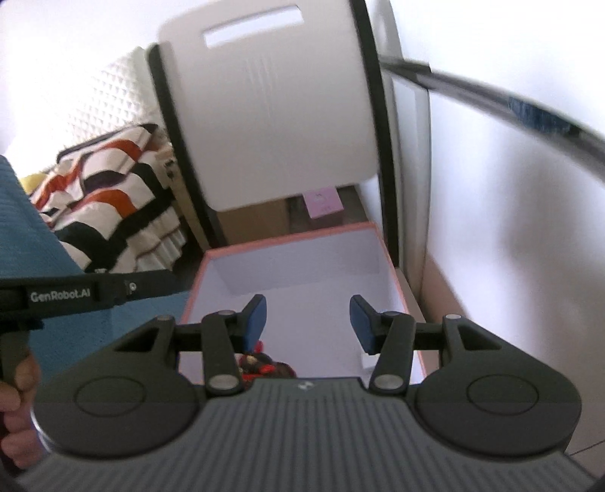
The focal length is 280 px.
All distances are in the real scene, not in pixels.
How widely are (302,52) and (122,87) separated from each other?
1.175 meters

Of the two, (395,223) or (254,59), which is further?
(395,223)

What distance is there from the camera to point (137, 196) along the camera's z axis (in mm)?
893

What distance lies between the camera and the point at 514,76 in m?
0.139

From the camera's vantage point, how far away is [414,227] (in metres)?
0.422

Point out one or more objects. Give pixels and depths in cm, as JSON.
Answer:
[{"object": "pink-rimmed box", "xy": [287, 239], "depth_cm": 49.4}]

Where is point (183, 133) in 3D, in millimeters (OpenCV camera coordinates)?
(-207, -168, 403)

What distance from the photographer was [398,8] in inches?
11.23

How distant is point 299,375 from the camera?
397mm

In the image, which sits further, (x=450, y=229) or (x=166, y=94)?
(x=166, y=94)

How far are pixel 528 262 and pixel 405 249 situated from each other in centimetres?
32.3

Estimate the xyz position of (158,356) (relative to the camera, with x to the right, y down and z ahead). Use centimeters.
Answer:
(-4.1, 3.2, 6.3)

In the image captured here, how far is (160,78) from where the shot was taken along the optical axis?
0.348 m

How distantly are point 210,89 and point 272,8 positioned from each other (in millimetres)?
159

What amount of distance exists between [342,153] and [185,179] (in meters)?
0.265

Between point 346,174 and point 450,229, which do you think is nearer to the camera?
point 450,229

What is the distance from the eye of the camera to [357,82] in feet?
1.236

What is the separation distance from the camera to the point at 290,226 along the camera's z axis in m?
1.272
